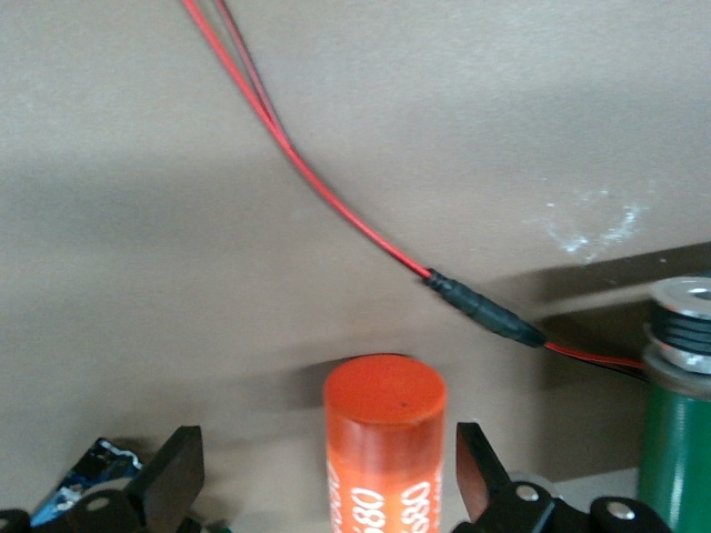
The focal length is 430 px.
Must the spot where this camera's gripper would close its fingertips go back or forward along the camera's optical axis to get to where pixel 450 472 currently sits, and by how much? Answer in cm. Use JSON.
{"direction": "forward", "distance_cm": 4.3}

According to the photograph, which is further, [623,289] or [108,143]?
[623,289]

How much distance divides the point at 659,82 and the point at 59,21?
206 mm

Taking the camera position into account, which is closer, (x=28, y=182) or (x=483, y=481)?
(x=483, y=481)

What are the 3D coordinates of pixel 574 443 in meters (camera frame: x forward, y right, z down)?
(0.206, 0.104, 0.083)

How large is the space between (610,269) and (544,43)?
0.306ft

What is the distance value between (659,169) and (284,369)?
0.171m

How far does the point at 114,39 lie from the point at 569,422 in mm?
239

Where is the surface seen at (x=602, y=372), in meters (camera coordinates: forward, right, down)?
(0.194, 0.111, 0.046)

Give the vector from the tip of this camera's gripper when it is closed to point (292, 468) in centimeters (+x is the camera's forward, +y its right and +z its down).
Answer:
(3.4, -2.0, 2.9)

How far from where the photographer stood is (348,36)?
5.64 inches

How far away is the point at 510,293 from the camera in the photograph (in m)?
0.179

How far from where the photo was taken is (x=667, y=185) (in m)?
0.170

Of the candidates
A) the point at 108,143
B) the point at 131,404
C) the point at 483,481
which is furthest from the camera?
the point at 131,404

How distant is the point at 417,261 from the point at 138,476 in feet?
0.382

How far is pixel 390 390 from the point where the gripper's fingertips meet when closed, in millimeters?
29

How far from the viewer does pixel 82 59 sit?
0.138 meters

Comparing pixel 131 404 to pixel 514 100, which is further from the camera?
pixel 131 404

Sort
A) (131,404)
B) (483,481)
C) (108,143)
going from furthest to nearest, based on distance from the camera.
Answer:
(131,404), (108,143), (483,481)

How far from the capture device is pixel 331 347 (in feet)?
0.591

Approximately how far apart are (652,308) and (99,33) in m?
0.193

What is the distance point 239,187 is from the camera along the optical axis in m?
0.156

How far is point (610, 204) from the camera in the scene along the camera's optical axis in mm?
170

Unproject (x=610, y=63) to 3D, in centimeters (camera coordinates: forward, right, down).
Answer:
(15.4, 9.1, -7.5)

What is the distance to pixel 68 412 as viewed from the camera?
7.01 inches

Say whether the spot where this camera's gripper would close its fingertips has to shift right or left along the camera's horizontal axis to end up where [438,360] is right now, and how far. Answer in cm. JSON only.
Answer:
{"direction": "right", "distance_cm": 4.5}

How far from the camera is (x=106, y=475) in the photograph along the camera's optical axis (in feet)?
0.563
